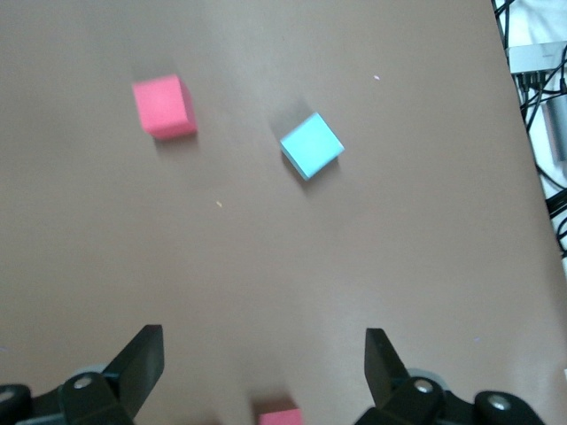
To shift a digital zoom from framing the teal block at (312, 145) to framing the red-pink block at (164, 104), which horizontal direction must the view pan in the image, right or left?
Left.
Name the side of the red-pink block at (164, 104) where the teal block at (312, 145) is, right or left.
Right.
